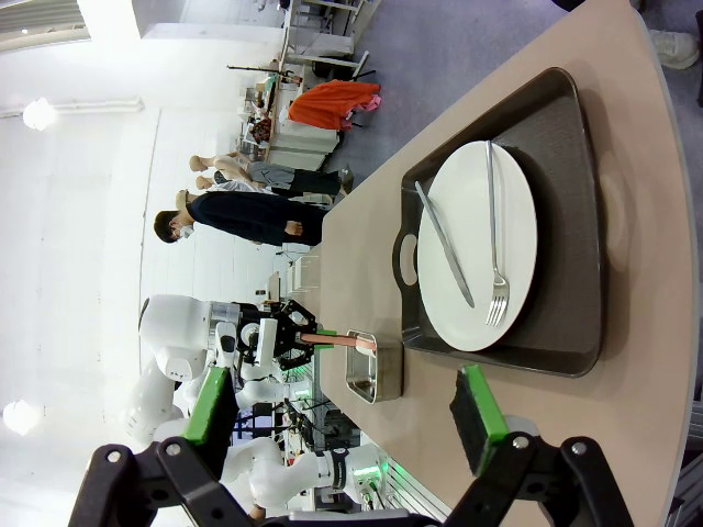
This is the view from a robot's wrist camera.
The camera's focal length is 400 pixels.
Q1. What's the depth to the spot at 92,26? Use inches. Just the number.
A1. 115.9

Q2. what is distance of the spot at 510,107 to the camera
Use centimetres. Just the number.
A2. 39.2

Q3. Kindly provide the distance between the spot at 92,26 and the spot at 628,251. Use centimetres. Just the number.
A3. 470.9

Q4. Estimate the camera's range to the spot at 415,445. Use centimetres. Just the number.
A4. 62.9

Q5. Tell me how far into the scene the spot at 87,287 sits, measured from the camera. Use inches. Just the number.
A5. 152.9

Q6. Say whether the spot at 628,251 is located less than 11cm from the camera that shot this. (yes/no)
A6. No

